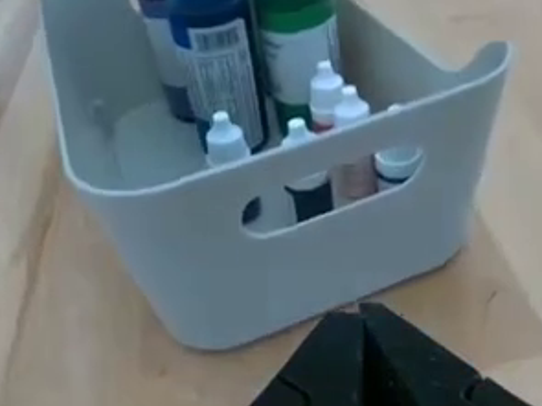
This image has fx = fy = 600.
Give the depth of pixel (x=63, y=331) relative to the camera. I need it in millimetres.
about 229 millimetres
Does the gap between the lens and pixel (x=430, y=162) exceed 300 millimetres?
no
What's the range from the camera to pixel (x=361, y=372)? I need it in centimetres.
about 7.7 centimetres
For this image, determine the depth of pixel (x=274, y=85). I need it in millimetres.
about 287 millimetres
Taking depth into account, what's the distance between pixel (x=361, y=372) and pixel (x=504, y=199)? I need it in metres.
about 0.193 metres
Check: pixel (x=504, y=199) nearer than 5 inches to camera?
no
